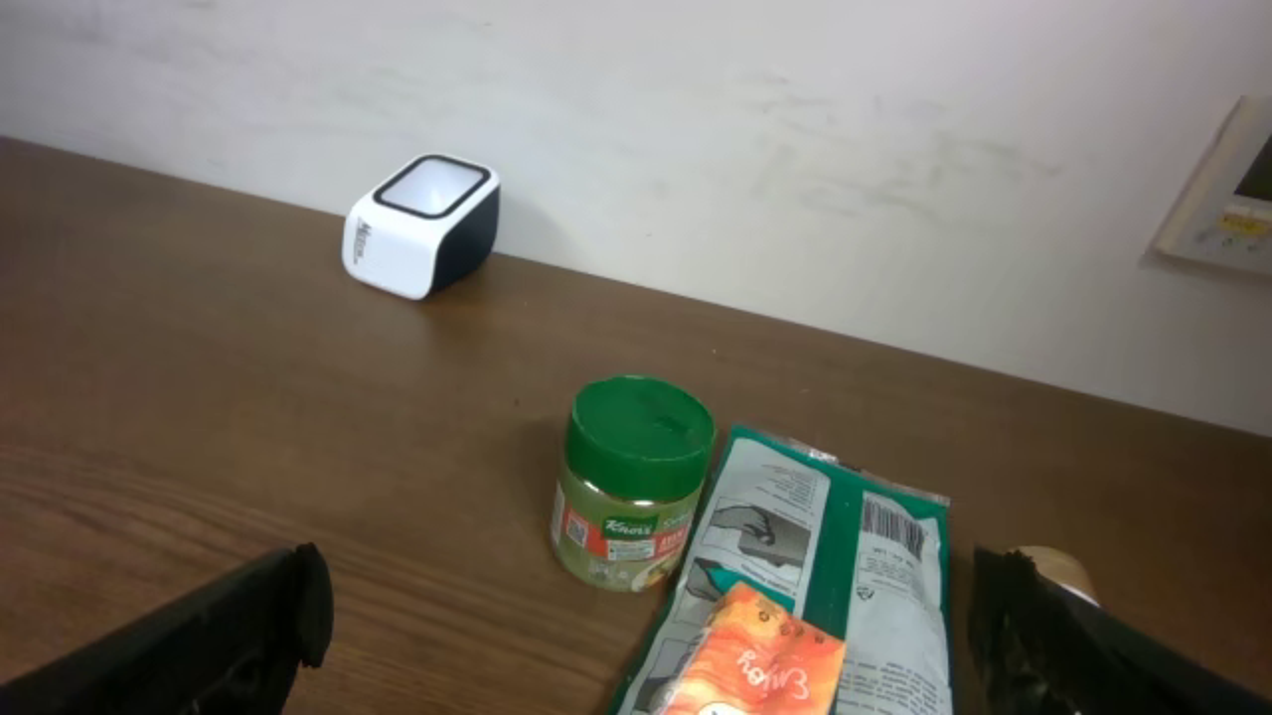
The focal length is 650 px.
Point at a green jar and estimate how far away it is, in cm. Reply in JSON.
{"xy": [642, 428], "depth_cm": 27.7}
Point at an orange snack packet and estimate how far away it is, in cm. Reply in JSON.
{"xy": [766, 662], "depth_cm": 23.9}
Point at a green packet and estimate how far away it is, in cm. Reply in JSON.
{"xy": [819, 533], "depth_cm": 33.9}
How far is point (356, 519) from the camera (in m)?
0.32
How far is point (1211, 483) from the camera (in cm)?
49.6
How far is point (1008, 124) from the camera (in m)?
0.51
